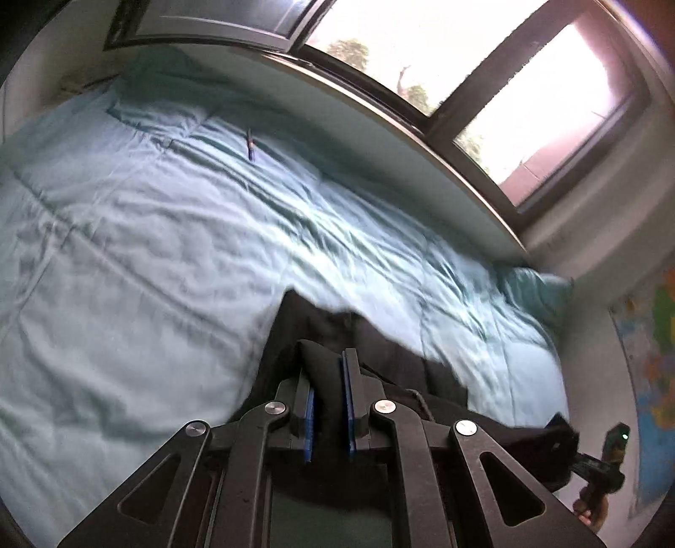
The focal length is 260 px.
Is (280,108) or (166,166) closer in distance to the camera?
(166,166)

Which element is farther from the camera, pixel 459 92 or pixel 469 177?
pixel 469 177

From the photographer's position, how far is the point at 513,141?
28.53 inches

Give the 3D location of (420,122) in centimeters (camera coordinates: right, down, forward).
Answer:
(31.4, -57.9, 75.2)

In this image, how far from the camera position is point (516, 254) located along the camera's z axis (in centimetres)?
86.9

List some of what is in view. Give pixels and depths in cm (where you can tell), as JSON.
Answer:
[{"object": "pen", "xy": [250, 146], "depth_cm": 57.0}, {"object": "black garment", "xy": [324, 329]}, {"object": "teal pillow", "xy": [535, 291], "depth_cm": 78.5}, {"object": "map", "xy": [654, 380]}, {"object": "pale blue quilt", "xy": [147, 236], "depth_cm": 33.4}, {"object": "window", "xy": [422, 50]}]

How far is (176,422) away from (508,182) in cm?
133.1

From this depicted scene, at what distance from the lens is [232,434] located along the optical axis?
6.8cm

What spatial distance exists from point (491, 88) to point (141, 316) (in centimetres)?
108.9

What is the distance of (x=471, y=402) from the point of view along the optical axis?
1.846ft

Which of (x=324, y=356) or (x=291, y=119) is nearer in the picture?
(x=324, y=356)

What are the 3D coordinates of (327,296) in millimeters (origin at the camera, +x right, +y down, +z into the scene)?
(-10, 22, 505)

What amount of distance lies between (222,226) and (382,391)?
16.45 inches

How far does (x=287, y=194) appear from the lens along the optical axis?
56.7cm

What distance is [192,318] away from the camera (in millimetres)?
336

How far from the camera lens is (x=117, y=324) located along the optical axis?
0.859 feet

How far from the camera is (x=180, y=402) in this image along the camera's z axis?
10.74 inches

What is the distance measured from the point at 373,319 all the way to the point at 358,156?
0.502m
